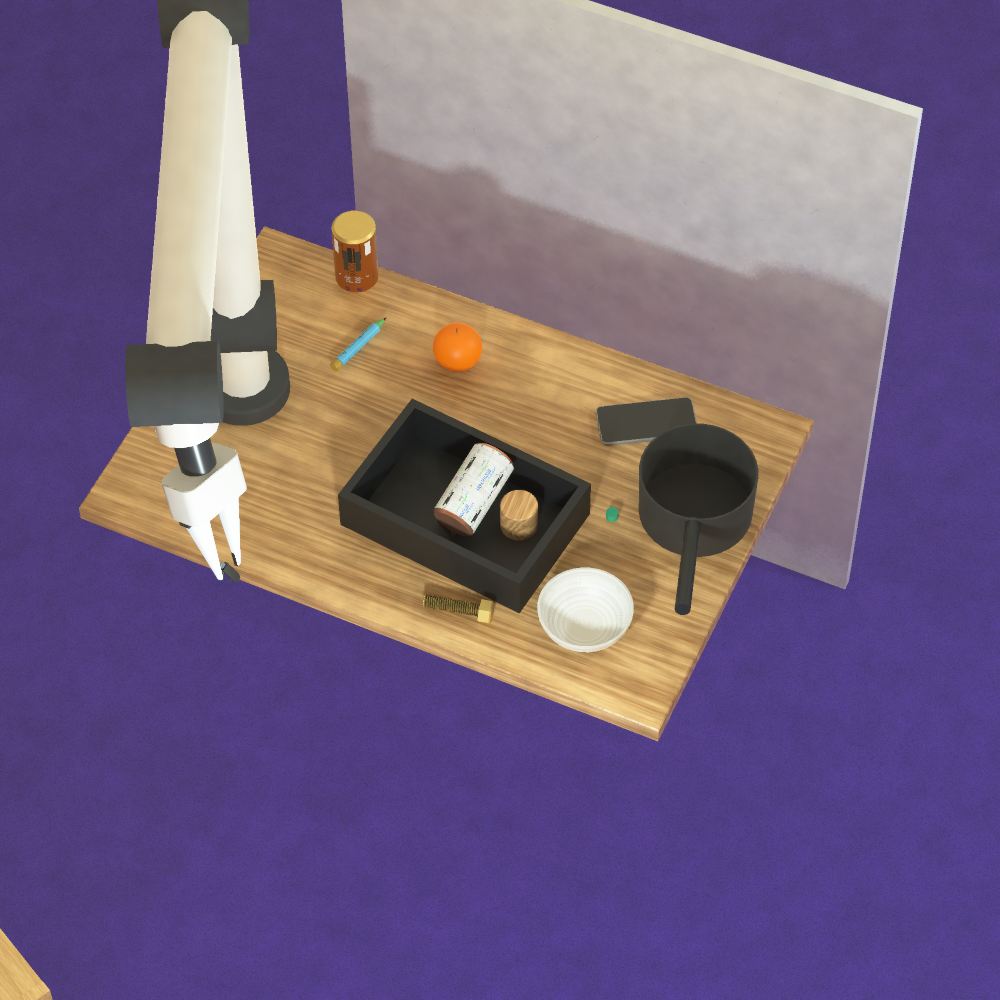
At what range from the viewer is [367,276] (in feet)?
15.17

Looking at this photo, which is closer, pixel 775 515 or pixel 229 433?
pixel 229 433

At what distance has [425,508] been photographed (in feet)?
14.49

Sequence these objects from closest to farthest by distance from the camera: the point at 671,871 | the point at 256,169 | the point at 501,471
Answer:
1. the point at 501,471
2. the point at 671,871
3. the point at 256,169

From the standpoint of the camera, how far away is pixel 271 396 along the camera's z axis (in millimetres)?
4495

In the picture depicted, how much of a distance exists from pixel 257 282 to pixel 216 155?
1.508 feet

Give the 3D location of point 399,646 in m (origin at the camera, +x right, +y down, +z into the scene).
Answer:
(-0.175, 0.255, 5.315)

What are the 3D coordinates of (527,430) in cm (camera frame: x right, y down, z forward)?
(4.1, -10.2, 450.0)

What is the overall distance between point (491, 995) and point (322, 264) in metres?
1.21

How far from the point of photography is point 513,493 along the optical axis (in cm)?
436.6

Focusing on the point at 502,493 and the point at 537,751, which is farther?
the point at 537,751

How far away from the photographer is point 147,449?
14.710ft

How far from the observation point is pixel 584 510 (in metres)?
4.38

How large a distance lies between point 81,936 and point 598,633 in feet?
3.95

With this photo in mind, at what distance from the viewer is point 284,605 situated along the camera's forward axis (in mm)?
5366

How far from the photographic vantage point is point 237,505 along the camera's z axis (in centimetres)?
393.0

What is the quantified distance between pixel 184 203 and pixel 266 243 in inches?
33.89

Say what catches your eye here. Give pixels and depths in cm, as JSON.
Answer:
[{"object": "can", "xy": [355, 251], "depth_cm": 456.9}, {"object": "bolt", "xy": [462, 607], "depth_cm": 429.4}]
